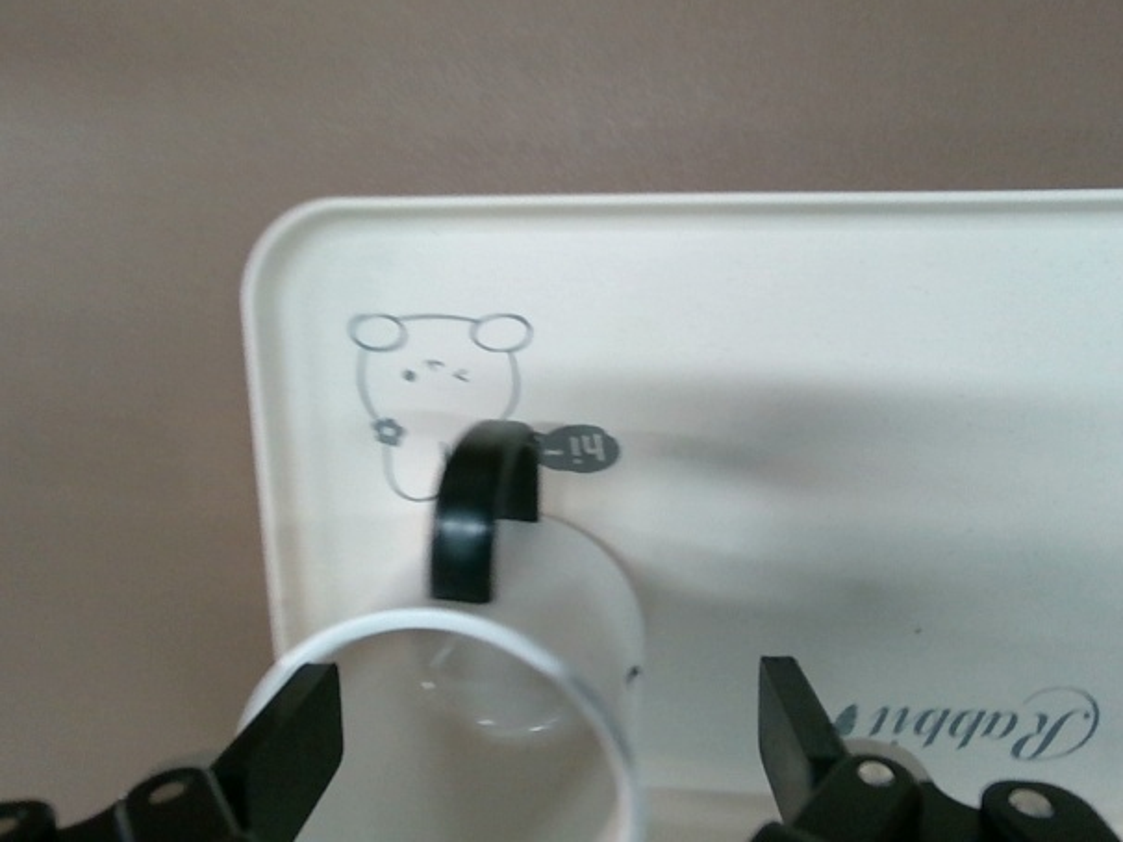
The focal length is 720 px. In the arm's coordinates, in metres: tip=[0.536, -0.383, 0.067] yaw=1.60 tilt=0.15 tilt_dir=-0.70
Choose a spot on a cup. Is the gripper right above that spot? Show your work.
Cup: at (488, 713)
Going straight down, the gripper lands at: (573, 608)
Offset right in the picture ~ -0.036 m
Offset up in the picture ~ -0.060 m
Picture right, in the arm's axes = (cos(yaw), sin(yaw)) = (cos(1.60), sin(1.60)) = (-0.029, 1.000)
Picture up, in the arm's axes = (-sin(yaw), cos(yaw)) = (-1.000, -0.029)
Move = offset right * picture right + offset up * picture up = -0.036 * (-0.029, 1.000) + (-0.060) * (-1.000, -0.029) = (0.061, -0.034) m
Goal = tip + move = (0.536, -0.383) + (0.061, -0.034) = (0.597, -0.417) m
Distance to move = sqrt(0.061**2 + (-0.034)**2) = 0.070 m
Lined up (within 0.02 m)? 0.070 >= 0.02, so no
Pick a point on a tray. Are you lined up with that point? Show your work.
Tray: at (866, 433)
Going straight down, the gripper lands at: (573, 608)
Offset right in the picture ~ 0.088 m
Offset up in the picture ~ 0.038 m
Picture right, in the arm's axes = (cos(yaw), sin(yaw)) = (cos(1.60), sin(1.60)) = (-0.029, 1.000)
Picture up, in the arm's axes = (-sin(yaw), cos(yaw)) = (-1.000, -0.029)
Move = offset right * picture right + offset up * picture up = 0.088 * (-0.029, 1.000) + 0.038 * (-1.000, -0.029) = (-0.041, 0.087) m
Goal = tip + move = (0.536, -0.383) + (-0.041, 0.087) = (0.495, -0.296) m
Distance to move = sqrt((-0.041)**2 + 0.087**2) = 0.096 m
Lined up (within 0.02 m)? 0.096 >= 0.02, so no
